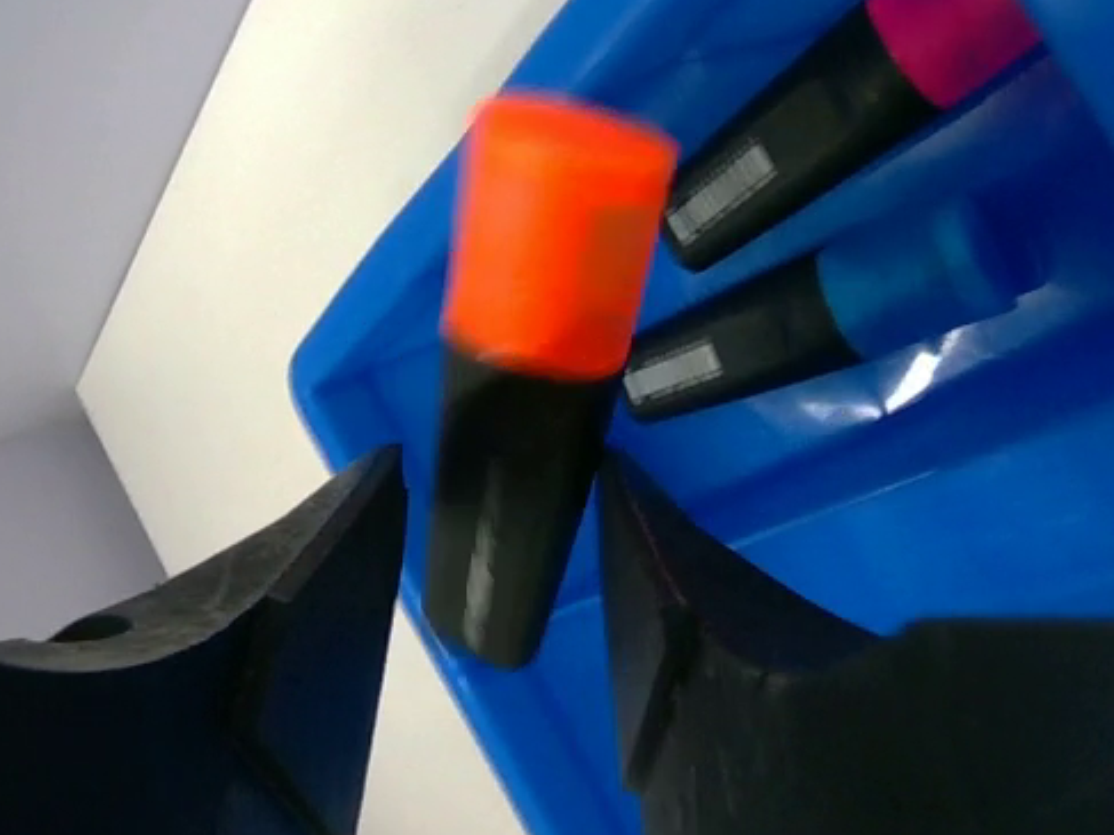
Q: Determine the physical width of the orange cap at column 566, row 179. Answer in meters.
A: Maybe 0.025m.
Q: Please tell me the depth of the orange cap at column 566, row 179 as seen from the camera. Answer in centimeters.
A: It's about 10.6cm away.
